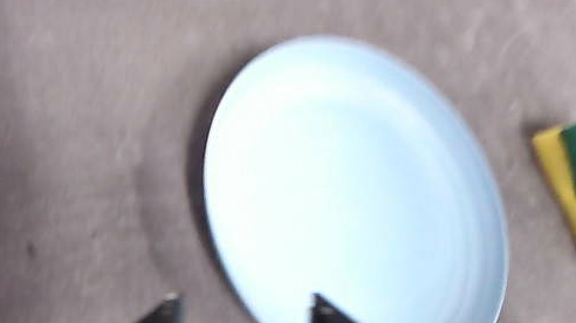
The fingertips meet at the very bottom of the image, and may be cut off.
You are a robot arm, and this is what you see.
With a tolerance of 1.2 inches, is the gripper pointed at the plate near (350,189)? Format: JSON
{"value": false}
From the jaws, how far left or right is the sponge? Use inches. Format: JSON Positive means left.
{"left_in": -9.8}
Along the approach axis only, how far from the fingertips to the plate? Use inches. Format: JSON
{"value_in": 7.7}
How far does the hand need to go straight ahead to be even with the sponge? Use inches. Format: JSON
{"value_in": 10.9}
